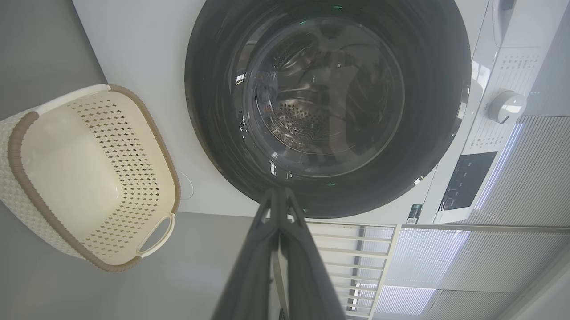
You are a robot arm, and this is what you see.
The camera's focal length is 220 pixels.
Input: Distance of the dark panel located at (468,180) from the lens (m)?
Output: Close to 0.427 m.
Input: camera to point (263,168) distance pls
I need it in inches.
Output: 17.3 in, roughly.
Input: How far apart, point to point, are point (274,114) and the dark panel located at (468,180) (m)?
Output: Around 0.410 m.
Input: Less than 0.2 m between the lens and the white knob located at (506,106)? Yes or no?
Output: No.
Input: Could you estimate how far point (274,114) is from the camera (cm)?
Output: Estimated at 42.2 cm.
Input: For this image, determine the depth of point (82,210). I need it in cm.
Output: About 39.8 cm.
